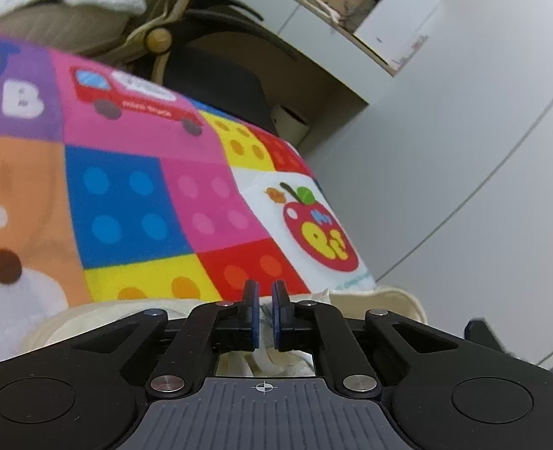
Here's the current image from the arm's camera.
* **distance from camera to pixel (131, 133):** 25.9 cm
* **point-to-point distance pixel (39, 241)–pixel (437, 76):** 109.1 cm
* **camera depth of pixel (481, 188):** 58.0 cm
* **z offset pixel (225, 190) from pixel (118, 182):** 10.0 cm
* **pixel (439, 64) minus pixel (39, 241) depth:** 72.9 cm
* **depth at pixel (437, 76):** 87.4 cm
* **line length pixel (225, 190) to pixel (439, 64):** 95.8 cm
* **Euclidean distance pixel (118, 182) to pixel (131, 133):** 5.6 cm
